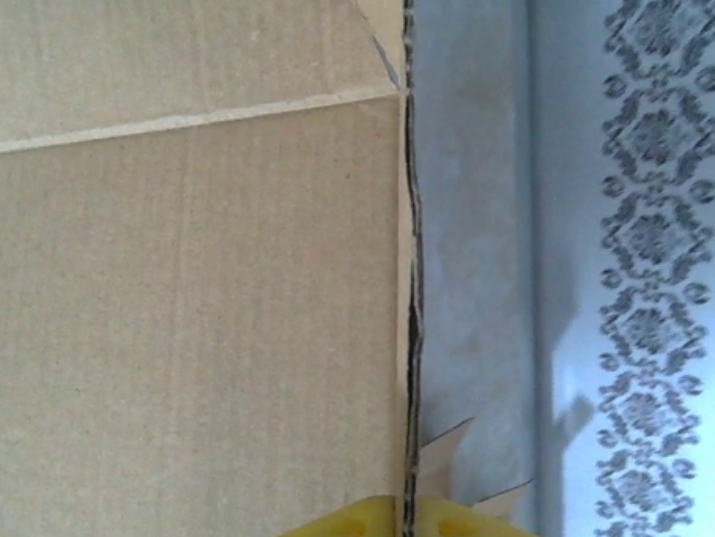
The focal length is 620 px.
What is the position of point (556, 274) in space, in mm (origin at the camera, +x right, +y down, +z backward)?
(140, 5, -427)

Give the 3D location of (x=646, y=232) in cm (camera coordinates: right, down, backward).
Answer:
(17.6, -2.2, -36.7)

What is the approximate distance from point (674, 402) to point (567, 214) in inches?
5.45

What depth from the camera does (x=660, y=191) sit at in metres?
0.35

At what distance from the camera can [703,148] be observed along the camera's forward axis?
330 mm

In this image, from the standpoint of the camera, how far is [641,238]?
0.37 meters

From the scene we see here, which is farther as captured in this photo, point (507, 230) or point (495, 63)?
point (507, 230)

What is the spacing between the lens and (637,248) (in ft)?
1.23

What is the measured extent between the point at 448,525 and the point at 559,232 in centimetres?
36.3

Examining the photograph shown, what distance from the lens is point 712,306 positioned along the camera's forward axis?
0.34 m

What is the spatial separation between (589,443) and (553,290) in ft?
0.38

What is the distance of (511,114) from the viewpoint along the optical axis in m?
0.38

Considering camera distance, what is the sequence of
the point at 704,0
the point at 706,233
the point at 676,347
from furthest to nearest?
the point at 676,347 > the point at 706,233 > the point at 704,0

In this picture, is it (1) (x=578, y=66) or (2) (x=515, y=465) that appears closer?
(1) (x=578, y=66)

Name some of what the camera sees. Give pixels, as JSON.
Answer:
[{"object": "box", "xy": [142, 307]}]

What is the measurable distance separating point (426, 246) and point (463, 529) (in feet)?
0.92

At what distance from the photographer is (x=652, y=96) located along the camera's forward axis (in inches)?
13.65

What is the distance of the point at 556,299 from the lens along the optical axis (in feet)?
1.42
